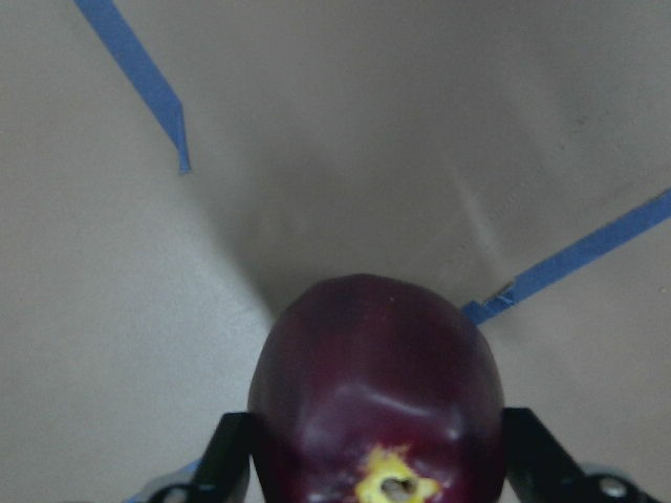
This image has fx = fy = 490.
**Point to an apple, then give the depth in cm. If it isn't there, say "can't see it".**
column 379, row 378, 12.3 centimetres

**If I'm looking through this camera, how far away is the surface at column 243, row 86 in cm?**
15.7 centimetres

